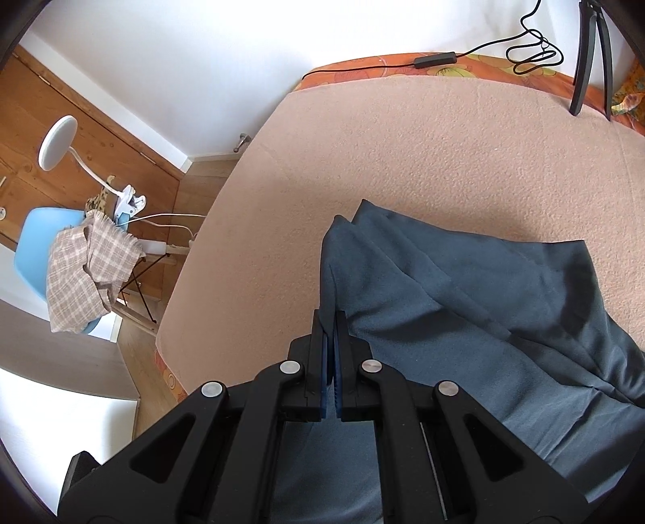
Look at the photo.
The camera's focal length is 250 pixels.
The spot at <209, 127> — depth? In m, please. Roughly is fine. Approximately 0.88m
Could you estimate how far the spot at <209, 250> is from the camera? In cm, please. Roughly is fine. Approximately 33cm
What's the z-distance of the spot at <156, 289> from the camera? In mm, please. Approximately 970mm
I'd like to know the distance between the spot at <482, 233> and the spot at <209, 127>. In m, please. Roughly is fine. Approximately 1.07m
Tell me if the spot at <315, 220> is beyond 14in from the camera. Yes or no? No
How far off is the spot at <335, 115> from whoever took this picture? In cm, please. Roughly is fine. Approximately 31cm
